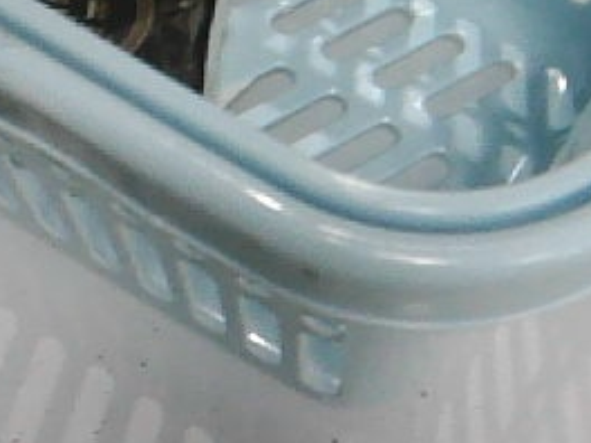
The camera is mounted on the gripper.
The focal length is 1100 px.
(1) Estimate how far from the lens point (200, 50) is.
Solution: I'd estimate 37.8 centimeters.
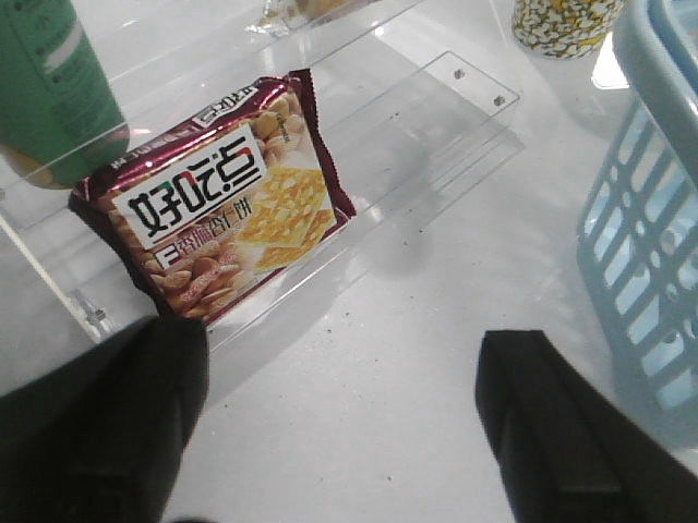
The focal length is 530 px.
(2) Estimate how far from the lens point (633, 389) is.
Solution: I'd estimate 33.1 centimeters.
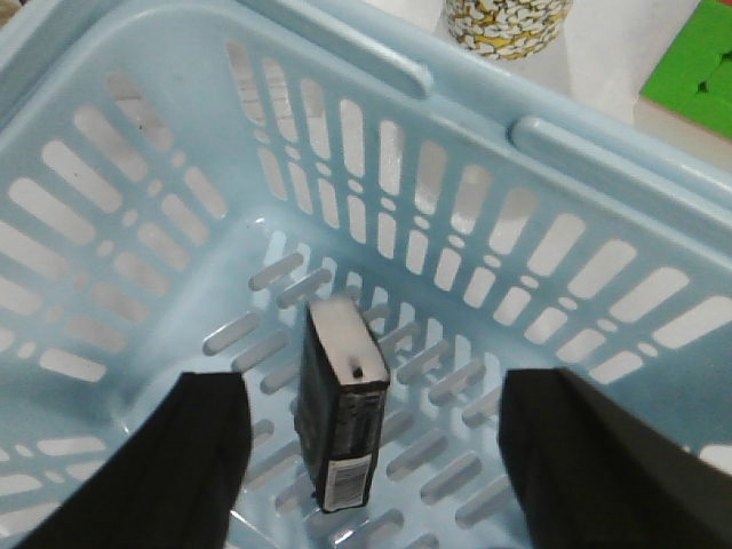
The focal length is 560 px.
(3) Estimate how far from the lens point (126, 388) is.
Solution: I'd estimate 33.6 centimeters.
